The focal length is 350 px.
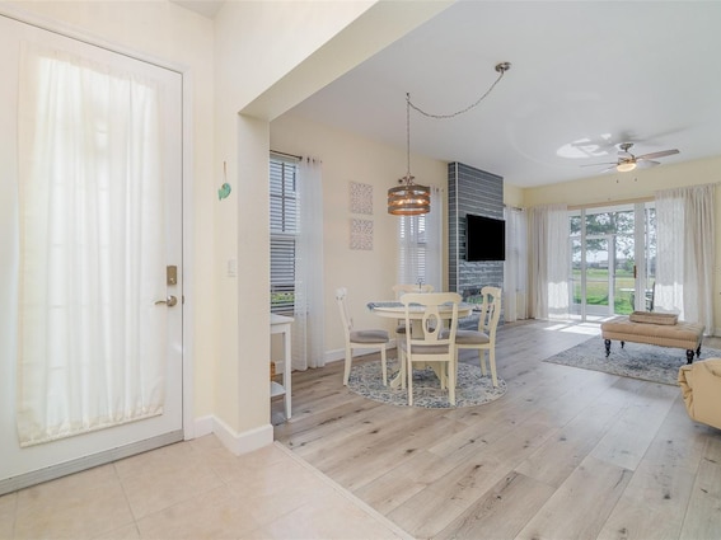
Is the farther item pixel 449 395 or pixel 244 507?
pixel 449 395

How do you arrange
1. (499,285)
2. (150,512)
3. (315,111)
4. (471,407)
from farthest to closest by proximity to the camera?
(499,285)
(315,111)
(471,407)
(150,512)

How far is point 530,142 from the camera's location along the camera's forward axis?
5.07 metres

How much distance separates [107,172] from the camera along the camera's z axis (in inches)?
79.3

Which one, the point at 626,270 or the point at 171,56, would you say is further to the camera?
the point at 626,270

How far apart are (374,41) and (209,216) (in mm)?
1584

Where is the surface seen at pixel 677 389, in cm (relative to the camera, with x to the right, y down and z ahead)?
(297, 112, 338)

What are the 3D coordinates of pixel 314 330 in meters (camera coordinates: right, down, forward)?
(-0.53, 0.70, 4.04)

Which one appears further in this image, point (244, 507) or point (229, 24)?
point (229, 24)

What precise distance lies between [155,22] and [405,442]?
124 inches

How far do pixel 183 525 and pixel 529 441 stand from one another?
2079mm

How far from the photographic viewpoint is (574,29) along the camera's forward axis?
2648 mm

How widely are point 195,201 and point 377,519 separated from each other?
7.00 feet

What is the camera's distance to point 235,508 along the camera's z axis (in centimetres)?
168

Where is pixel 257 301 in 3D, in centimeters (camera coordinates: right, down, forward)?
(-67, 21, 227)

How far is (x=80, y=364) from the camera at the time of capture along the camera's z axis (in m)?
1.94

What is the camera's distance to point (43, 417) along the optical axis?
1.84m

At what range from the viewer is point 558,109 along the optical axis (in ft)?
13.1

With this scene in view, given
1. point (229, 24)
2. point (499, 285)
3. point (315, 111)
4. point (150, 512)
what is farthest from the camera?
point (499, 285)

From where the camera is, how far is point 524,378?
3.73 metres

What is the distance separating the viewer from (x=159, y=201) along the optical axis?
7.22ft

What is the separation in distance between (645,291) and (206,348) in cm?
763

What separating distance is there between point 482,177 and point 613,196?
2697mm
